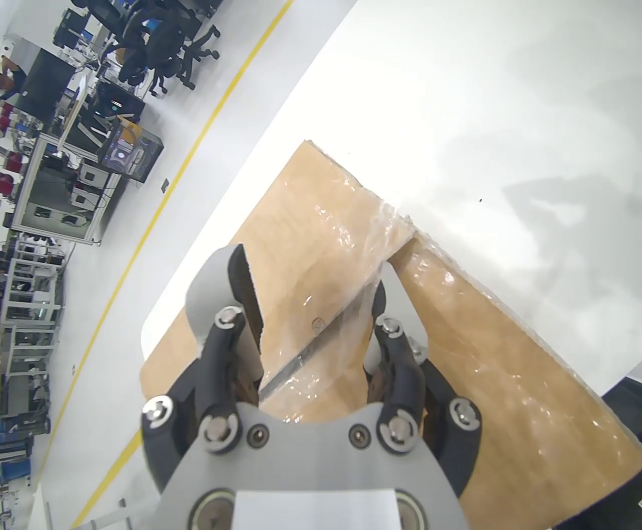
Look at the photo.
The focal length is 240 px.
Q: How far is the spot at (225,217) from where the picture was taken (meters)?
A: Close to 0.49 m.
Q: From where the camera sits, does the spot at (415,273) lie nearer than the spot at (356,9)?
A: yep
Q: So how much further back is the spot at (77,197) than the spot at (115,403), then (meters)?
A: 0.58 m farther.
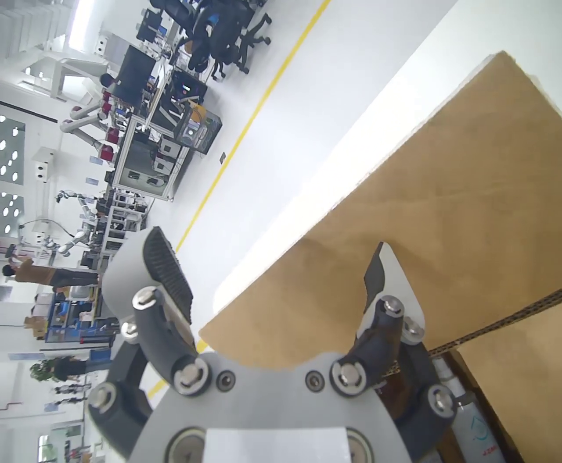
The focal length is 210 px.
Q: How far is the spot at (471,426) from where the picture was taken (meters)?
A: Close to 0.19 m.
Q: From where the camera sits, does the spot at (381,175) lie nearer than the spot at (175,97)?
A: yep
Q: So how much further back is the spot at (194,247) than the spot at (243,405), then (meters)?
A: 2.40 m farther.
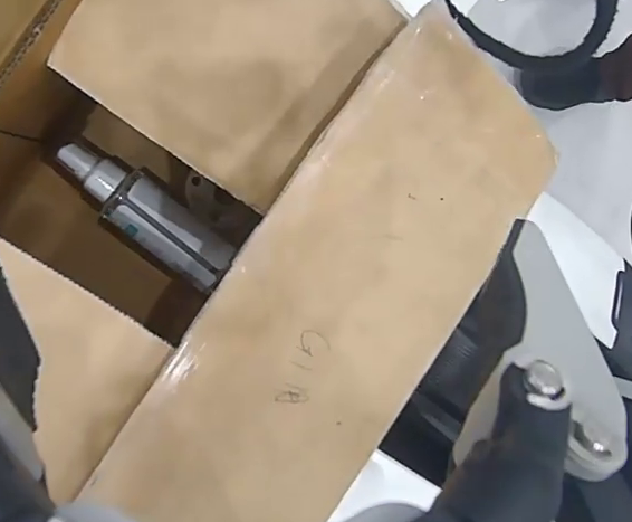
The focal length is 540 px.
Q: How far is the spot at (266,140) from where the picture was taken (meters)?
A: Close to 0.25 m.
Q: From where the camera sits, does the spot at (522,243) lie nearer than the spot at (458,173)?
A: yep
Q: So how much further back is the spot at (603,105) than the spot at (128,107), then (meters)?
A: 0.99 m farther.
